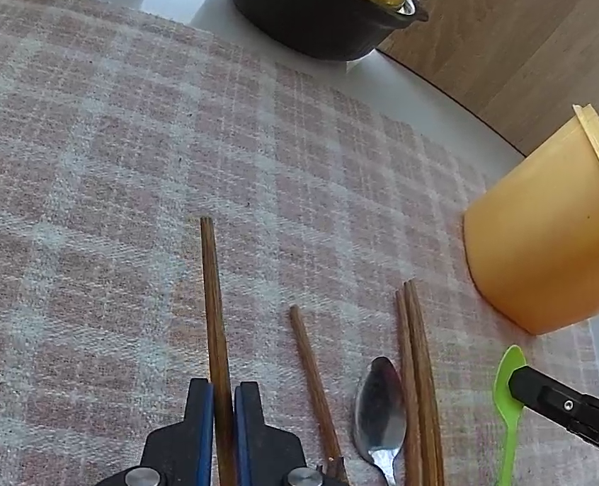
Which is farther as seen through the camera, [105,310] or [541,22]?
[541,22]

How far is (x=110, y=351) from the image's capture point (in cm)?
14.4

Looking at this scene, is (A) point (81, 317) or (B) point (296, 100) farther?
(B) point (296, 100)

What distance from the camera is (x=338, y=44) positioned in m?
0.326

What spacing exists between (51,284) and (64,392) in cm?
4.1

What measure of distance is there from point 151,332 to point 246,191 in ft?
0.301

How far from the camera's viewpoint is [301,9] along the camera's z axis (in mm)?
291

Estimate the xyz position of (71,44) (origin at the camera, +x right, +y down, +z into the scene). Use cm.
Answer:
(-12.3, -11.7, 20.5)

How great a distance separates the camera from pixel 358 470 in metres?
0.178

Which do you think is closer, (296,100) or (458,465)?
(458,465)

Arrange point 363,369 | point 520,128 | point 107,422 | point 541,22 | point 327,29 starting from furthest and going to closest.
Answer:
point 520,128 > point 541,22 > point 327,29 > point 363,369 > point 107,422

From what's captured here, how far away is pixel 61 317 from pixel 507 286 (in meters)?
0.280

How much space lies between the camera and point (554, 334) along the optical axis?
1.196ft

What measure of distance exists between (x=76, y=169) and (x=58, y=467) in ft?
0.406

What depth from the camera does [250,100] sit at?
0.851 ft

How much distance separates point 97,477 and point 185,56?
0.776 ft

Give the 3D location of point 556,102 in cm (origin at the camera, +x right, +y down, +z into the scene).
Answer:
(35.8, -19.5, 50.1)

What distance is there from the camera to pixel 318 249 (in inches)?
8.98

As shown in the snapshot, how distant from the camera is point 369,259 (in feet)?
0.816

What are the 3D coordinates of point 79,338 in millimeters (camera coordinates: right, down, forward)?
(-78, 34, 139)

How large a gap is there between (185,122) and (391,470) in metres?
0.205

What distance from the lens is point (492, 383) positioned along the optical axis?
0.878 ft

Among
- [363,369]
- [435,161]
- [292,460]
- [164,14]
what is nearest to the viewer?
[292,460]
